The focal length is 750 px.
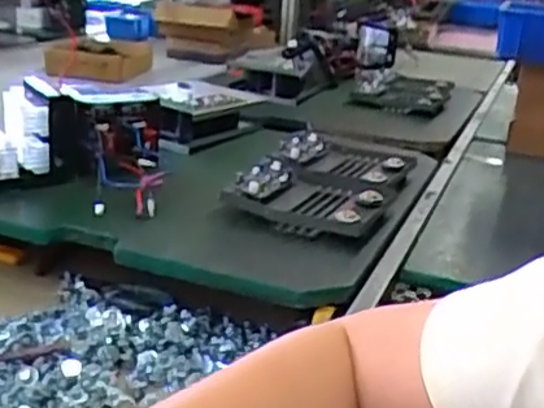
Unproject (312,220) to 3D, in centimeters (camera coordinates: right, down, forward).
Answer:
(4.8, 1.9, 89.6)

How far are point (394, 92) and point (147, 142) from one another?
31.57 inches

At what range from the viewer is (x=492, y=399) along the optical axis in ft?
1.030

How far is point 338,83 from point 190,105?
2.291 feet

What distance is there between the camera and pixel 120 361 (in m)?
0.733

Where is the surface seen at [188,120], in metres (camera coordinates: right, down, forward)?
(-0.125, -0.126, 1.137)

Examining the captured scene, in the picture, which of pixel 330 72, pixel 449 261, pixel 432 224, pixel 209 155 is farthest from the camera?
pixel 330 72

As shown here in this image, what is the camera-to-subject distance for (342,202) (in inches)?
38.09

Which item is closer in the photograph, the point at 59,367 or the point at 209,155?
the point at 59,367

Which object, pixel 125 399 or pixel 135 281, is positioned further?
pixel 135 281

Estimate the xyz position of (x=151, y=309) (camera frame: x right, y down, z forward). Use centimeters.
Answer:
(-12.9, 11.3, 81.2)

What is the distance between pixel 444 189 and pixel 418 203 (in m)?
0.106

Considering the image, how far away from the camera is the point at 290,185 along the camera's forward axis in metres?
0.977

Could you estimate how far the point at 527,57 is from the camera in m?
1.269

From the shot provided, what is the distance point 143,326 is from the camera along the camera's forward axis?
0.782 metres

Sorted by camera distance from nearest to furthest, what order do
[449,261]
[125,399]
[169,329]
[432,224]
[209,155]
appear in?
[125,399] → [169,329] → [449,261] → [432,224] → [209,155]

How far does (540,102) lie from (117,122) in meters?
0.713

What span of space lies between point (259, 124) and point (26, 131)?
0.474m

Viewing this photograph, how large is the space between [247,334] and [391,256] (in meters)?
0.187

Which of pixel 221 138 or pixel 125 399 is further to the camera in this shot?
pixel 221 138

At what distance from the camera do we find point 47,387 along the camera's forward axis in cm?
67.1

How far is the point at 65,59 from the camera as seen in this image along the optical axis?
1.625 metres

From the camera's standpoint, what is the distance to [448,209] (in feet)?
3.403
